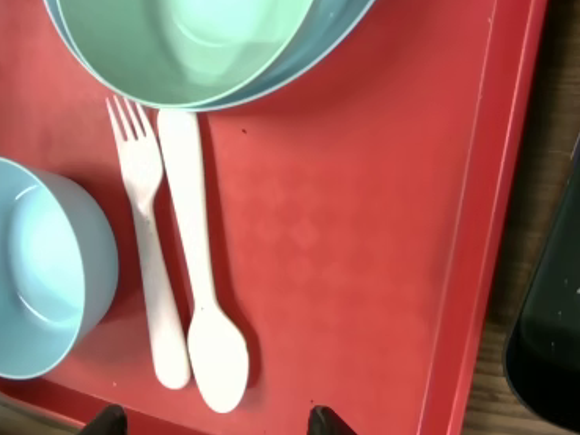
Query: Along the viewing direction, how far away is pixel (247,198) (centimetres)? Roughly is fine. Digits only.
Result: 25
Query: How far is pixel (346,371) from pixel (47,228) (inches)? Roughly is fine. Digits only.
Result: 7
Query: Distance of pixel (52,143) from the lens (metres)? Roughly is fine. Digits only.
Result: 0.28
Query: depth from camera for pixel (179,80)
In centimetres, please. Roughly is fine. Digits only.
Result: 24
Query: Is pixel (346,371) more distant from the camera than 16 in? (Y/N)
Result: N
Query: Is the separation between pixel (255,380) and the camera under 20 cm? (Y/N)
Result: N
